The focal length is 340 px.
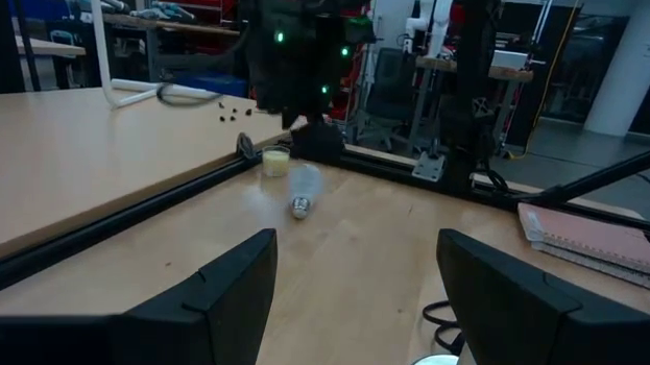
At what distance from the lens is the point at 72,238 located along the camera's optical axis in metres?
0.362

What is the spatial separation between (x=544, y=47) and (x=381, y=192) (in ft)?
10.377

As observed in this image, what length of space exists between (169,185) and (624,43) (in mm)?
5269

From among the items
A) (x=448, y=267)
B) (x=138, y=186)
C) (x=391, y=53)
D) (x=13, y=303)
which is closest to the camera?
(x=448, y=267)

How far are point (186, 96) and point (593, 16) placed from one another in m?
4.937

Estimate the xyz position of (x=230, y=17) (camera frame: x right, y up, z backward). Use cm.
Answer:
(-101.2, 176.4, -359.1)

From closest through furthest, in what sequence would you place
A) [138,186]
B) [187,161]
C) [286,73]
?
[286,73], [138,186], [187,161]

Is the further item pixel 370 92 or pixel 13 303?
pixel 370 92

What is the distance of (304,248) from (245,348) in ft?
1.140

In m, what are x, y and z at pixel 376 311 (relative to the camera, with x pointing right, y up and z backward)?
(0.051, -0.129, -0.337)

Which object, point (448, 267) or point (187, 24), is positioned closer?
point (448, 267)

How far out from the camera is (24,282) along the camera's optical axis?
31.3 centimetres

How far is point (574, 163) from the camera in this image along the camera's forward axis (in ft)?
10.482

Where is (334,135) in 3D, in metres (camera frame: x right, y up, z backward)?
(0.013, 0.065, -0.465)

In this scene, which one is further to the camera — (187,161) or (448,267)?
(187,161)

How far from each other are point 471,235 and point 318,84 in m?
0.315

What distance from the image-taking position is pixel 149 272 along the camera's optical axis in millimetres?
346

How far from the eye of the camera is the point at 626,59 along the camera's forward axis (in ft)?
12.740

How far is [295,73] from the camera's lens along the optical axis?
406 mm

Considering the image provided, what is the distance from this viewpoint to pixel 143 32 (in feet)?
9.900

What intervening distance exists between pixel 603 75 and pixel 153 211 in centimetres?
531.0

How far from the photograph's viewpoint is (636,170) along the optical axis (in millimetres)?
511

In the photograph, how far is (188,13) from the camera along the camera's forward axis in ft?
11.091
